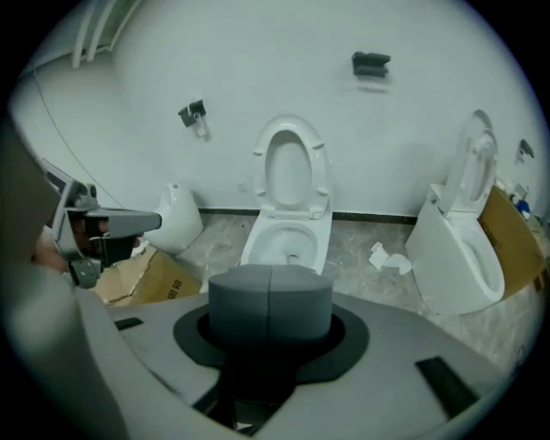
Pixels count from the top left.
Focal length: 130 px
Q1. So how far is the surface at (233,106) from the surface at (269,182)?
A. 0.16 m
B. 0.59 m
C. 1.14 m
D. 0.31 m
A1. B

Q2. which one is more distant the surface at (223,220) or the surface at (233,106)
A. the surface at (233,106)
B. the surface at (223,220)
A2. B

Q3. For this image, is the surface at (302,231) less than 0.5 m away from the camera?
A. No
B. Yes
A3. A

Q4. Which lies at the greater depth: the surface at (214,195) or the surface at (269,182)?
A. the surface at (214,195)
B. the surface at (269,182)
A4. A

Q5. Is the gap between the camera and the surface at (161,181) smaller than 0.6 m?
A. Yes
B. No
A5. B

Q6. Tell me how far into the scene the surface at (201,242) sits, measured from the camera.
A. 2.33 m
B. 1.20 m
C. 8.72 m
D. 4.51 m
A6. B

